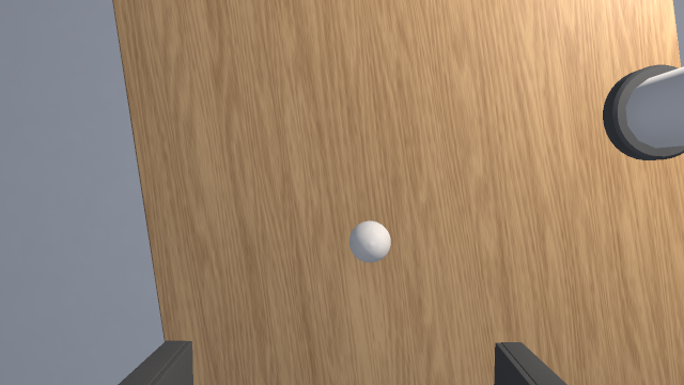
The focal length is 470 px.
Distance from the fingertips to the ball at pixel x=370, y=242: 284 millimetres.
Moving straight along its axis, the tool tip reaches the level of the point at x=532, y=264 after 320 millimetres.
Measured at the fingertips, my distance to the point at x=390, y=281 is 329 millimetres.
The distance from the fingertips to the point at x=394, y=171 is 333 millimetres.
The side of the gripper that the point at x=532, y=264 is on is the right.
